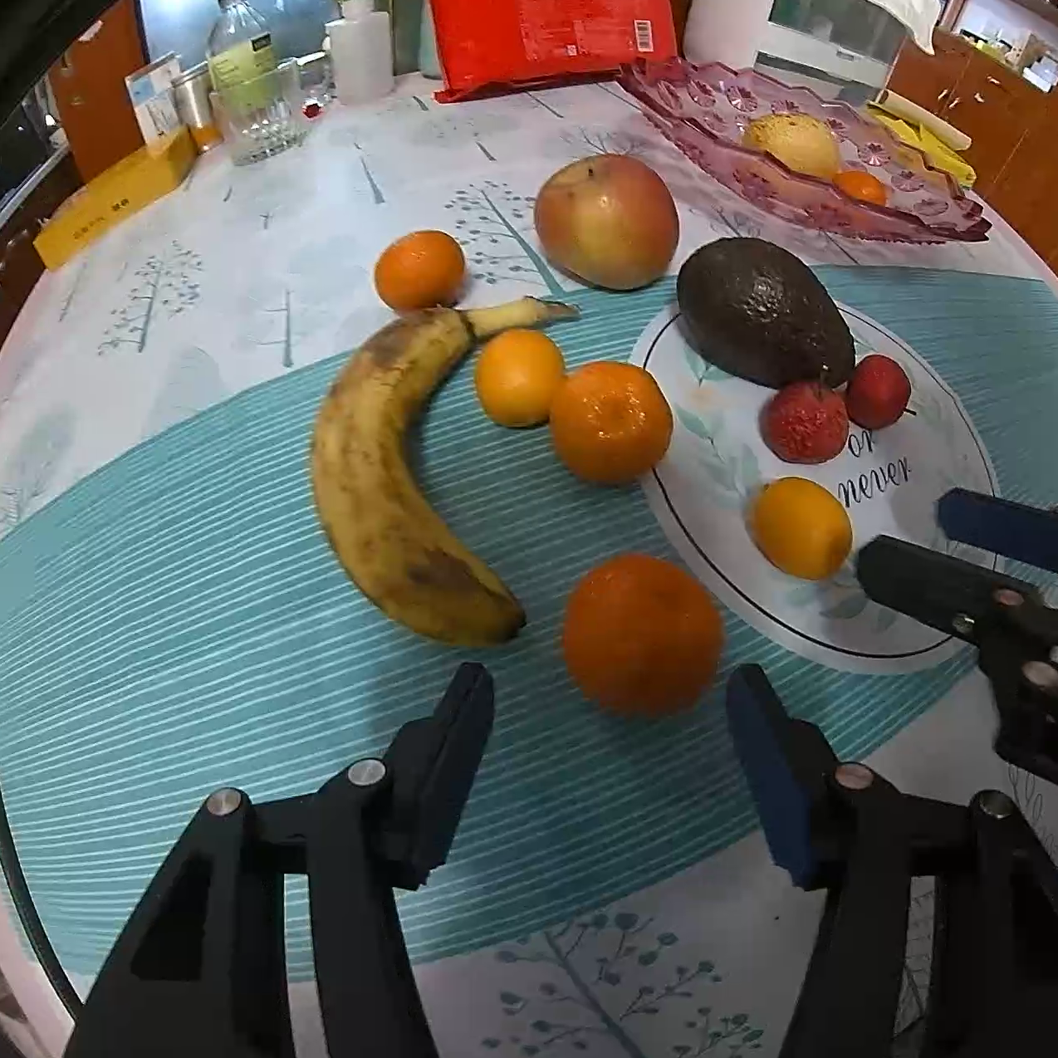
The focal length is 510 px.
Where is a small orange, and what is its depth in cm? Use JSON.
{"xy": [640, 641], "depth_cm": 12.1}
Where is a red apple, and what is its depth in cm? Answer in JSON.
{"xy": [608, 225], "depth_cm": 18.1}
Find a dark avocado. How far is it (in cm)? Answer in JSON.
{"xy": [761, 315], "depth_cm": 17.3}
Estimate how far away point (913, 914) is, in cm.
12.9
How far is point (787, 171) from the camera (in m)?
0.184
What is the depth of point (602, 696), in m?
0.124
